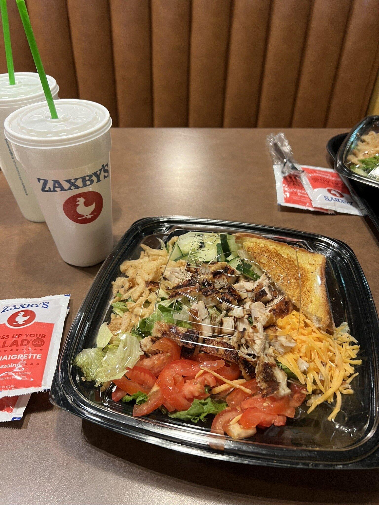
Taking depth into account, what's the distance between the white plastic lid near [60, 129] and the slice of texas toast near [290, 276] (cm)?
22.5
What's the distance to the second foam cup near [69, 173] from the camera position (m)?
0.415
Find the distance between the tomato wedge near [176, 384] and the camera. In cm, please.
37.8
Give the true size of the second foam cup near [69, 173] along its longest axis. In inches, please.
5.6
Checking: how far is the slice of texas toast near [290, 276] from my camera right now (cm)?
43.2
